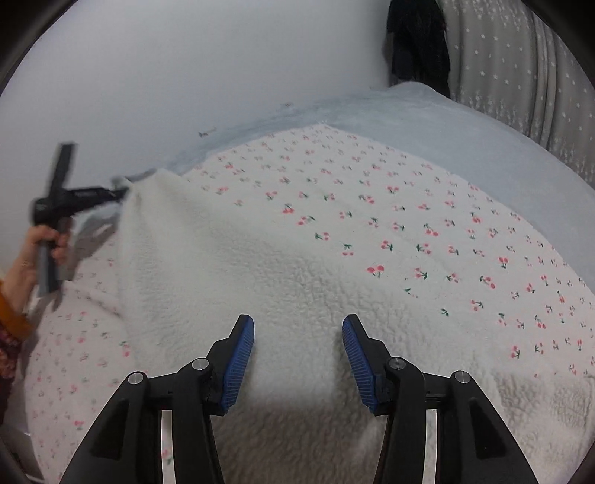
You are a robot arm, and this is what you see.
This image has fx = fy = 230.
**Next: depth of pixel column 253, row 197 minus depth of pixel column 343, row 429.**
Around 0.153 m.

**Next: depth of pixel column 438, row 163 minus depth of pixel column 251, row 303.**
Around 0.109 m.

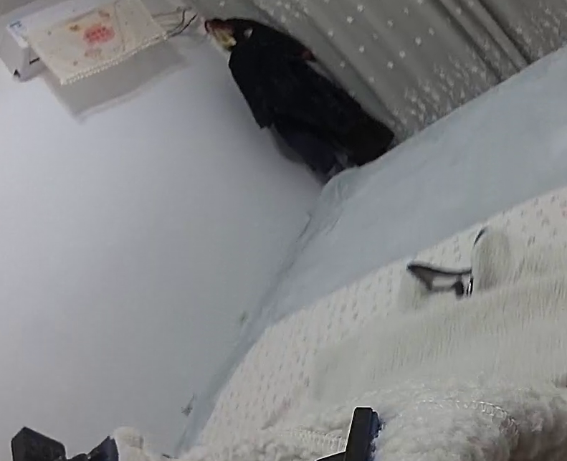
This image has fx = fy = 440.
**Next: depth of pixel column 211, row 202 minus depth of pixel column 555, row 302.**
Around 1.930 m.

**Next: depth of pixel column 201, row 238 minus depth of pixel column 477, row 333.**
Around 1.752 m.

